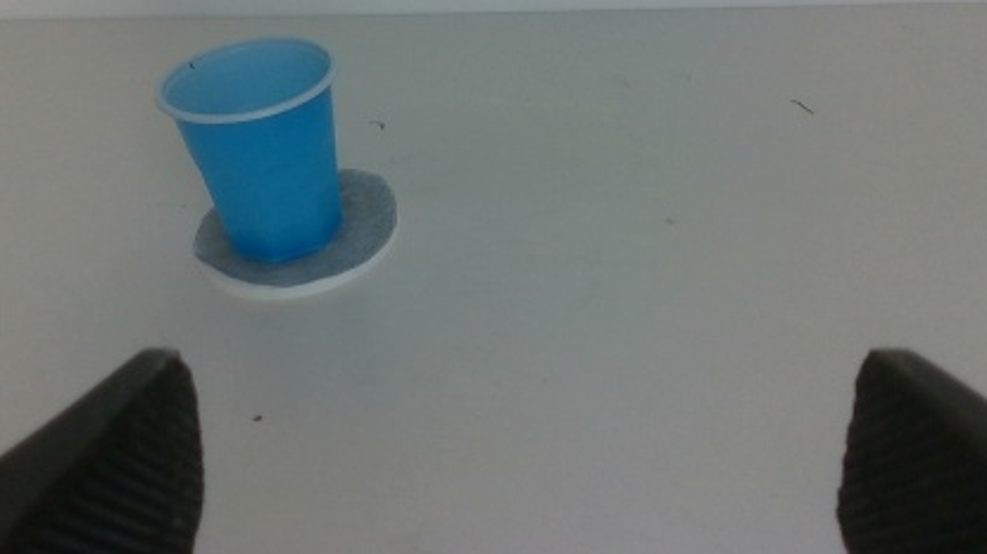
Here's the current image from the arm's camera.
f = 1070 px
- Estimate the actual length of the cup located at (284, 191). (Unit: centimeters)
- about 9.2 centimetres
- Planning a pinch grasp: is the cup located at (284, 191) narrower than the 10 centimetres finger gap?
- yes
